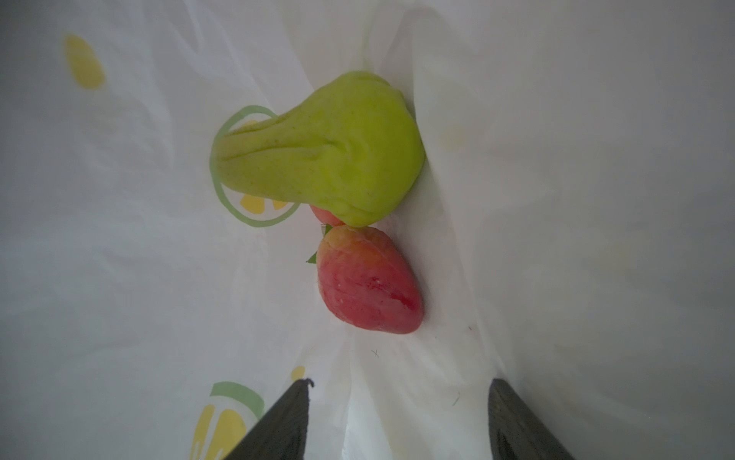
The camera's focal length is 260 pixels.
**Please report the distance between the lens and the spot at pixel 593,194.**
about 2.4 in

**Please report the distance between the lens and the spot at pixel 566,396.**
about 3.0 in

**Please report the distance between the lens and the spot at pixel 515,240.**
about 3.2 in

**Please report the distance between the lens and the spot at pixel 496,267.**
about 3.5 in

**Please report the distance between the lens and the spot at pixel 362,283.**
about 4.8 in

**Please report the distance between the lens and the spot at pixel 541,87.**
about 2.7 in

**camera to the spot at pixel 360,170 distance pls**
about 3.8 in

